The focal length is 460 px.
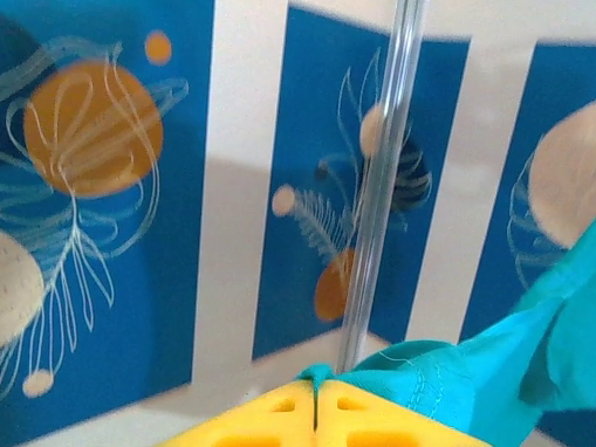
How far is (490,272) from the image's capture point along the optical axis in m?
0.795

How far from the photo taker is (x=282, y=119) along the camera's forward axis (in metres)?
0.742

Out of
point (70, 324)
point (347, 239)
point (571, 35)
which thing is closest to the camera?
point (70, 324)

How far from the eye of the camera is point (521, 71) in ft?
2.389

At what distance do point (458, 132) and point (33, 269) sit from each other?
2.267ft

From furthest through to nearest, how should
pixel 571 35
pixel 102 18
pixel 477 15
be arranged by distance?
pixel 477 15, pixel 571 35, pixel 102 18

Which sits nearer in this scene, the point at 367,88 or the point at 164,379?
the point at 164,379

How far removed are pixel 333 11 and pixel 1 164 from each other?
20.85 inches

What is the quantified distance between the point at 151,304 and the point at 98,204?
0.568ft

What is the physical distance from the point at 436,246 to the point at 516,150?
0.227 meters

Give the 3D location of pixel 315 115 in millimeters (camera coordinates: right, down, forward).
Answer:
(30, -183, 785)

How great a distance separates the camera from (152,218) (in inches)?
25.09

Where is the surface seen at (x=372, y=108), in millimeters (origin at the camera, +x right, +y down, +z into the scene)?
(143, -219, 879)

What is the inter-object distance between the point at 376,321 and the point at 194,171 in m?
0.540

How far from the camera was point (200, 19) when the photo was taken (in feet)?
1.986

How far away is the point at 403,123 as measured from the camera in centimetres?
88.7

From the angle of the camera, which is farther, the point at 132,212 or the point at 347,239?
the point at 347,239

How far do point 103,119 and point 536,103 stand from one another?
2.071 ft

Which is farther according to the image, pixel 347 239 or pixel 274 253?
pixel 347 239

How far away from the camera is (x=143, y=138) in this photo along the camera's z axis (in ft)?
1.961

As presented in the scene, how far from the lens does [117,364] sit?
66.5 centimetres

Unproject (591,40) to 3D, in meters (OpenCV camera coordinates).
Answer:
(0.425, -0.265, 0.654)

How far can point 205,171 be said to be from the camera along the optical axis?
672 mm
